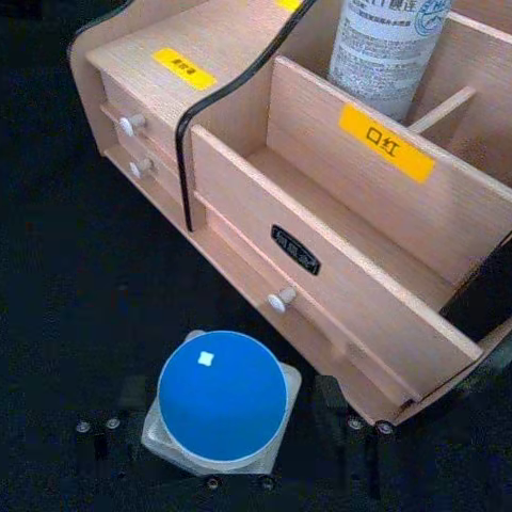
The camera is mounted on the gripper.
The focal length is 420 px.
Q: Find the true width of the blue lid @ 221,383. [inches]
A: around 2.0 inches
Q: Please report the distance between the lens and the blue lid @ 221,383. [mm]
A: around 173 millimetres
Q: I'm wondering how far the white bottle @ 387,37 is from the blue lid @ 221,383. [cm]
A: around 16.0 centimetres
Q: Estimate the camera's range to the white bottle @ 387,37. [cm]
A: around 17.5 centimetres
